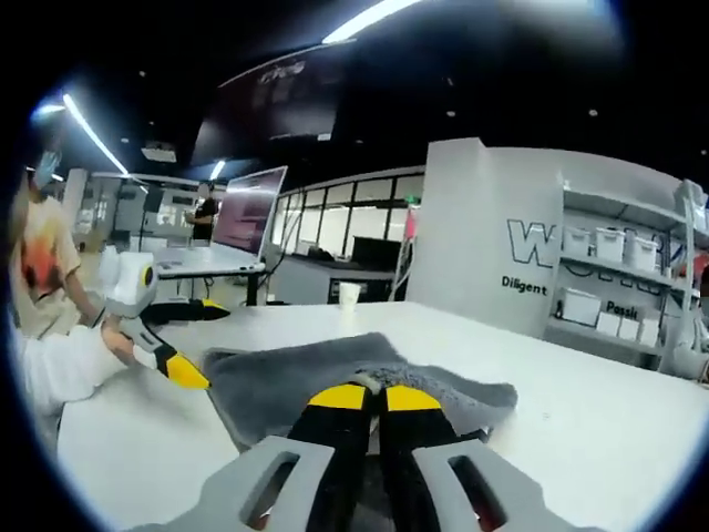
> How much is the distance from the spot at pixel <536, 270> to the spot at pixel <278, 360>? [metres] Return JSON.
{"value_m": 2.55}
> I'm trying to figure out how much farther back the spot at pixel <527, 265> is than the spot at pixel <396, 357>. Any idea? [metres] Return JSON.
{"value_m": 1.64}
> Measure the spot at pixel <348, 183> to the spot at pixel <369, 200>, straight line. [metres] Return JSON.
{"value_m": 0.83}
